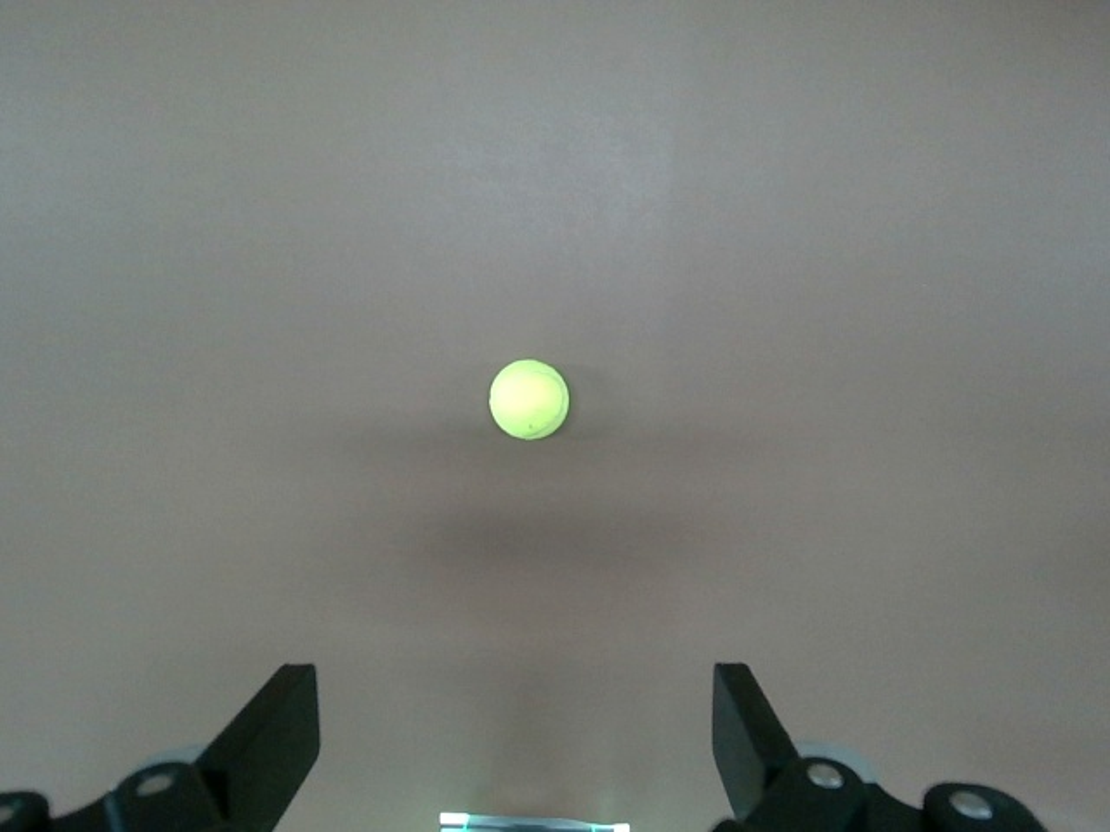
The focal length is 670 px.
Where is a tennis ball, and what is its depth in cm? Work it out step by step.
Position in the image: (529, 397)
Opposite edges: (528, 359), (528, 439)
Apparent span = 439 − 359 = 80 px
True span ≈ 6.5 cm
Depth = focal length × true span ÷ apparent span = 670 × 6.5 ÷ 80 = 54.4 cm
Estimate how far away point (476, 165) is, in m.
0.55
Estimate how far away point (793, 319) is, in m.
0.58
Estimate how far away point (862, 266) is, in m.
0.57
